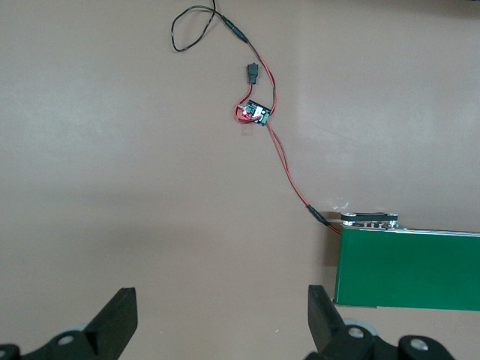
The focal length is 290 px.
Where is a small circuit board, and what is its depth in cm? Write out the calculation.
Pixel: (253, 110)
Edges: (245, 107), (267, 118)
Apparent size = √((267 − 245)² + (118 − 107)²) = 25 px
True size ≈ 4.7 cm
Depth = focal length × true size ÷ apparent size = 290 × 4.7 ÷ 25 = 54.5 cm
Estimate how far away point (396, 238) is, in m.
0.544
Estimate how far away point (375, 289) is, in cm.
55.2
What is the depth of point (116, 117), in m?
0.578
